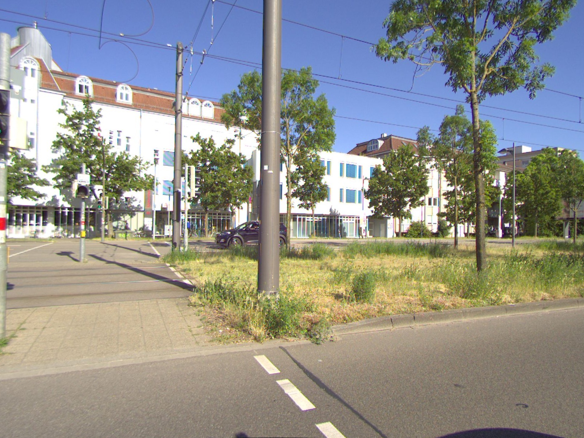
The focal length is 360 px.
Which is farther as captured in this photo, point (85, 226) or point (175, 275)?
point (85, 226)

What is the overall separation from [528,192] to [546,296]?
45.7m

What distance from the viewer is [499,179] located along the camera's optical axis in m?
73.2

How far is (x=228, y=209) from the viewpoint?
4529 centimetres

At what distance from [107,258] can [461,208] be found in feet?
130

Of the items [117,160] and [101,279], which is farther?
[117,160]

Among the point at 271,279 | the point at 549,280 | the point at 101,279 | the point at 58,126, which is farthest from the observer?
the point at 58,126

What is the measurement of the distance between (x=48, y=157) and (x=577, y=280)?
40.1 metres

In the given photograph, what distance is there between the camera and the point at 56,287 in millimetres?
7069

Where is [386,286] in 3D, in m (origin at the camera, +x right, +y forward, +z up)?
(1.89, 7.31, -1.30)

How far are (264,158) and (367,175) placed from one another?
121ft

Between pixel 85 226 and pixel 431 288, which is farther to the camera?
pixel 85 226

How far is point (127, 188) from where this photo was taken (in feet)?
105

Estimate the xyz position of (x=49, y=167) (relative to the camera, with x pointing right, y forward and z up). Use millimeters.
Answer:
(-23607, 33948, 4821)

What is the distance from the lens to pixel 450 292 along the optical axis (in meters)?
6.42

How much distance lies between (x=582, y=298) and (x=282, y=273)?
250 inches

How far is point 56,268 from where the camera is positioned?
10054 mm

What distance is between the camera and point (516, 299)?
6.61 m

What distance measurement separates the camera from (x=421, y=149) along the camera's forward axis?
2010 cm

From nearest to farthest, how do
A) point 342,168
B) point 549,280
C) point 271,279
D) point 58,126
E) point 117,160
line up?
point 271,279, point 549,280, point 117,160, point 58,126, point 342,168

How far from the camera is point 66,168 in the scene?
30649 millimetres

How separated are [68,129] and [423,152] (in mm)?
34300

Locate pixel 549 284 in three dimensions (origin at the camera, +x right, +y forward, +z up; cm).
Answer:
(514, 741, -126)
